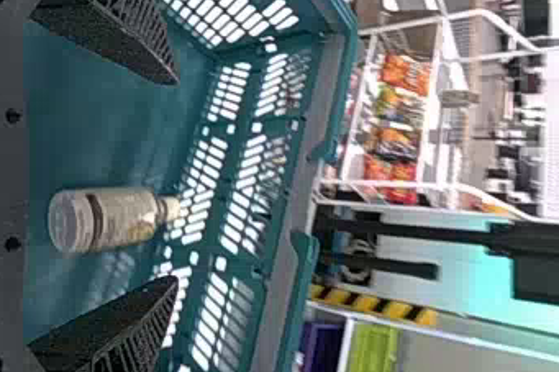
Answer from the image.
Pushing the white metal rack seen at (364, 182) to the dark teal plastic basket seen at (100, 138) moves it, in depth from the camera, closer
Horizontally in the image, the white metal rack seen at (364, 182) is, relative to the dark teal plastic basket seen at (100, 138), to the right.
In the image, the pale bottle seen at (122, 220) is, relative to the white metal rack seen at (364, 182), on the left.
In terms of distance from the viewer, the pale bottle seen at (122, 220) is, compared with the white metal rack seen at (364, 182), closer.
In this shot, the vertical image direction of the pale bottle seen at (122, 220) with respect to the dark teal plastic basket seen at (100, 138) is down.
